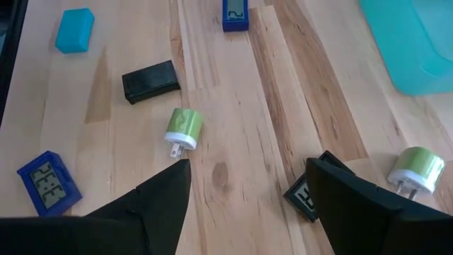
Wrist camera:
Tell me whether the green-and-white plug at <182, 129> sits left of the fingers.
yes
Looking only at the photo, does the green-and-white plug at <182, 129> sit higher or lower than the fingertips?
higher
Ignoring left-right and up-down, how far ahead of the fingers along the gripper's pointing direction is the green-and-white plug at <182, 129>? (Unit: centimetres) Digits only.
11.5
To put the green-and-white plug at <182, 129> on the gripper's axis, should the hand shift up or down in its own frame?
down
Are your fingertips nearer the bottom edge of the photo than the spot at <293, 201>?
no
